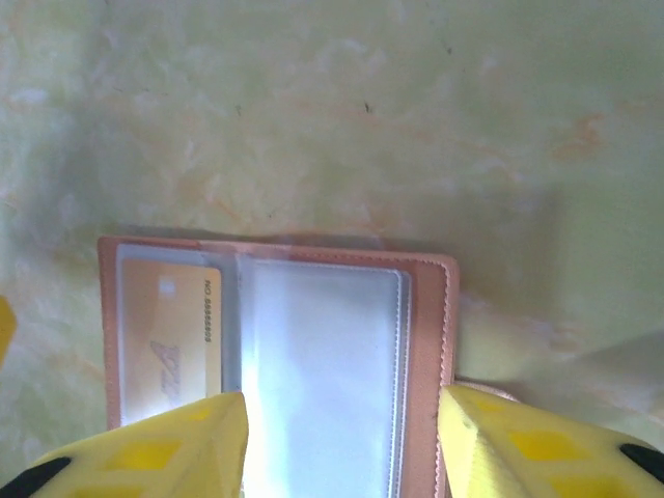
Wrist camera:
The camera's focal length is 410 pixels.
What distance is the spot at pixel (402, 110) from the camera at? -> 13.3 cm
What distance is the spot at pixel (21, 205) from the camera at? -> 21.8 cm
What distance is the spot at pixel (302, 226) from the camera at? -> 15.1 cm
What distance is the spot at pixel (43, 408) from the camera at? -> 22.5 cm
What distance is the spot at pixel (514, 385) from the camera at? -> 12.6 cm
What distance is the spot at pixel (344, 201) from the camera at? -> 14.3 cm
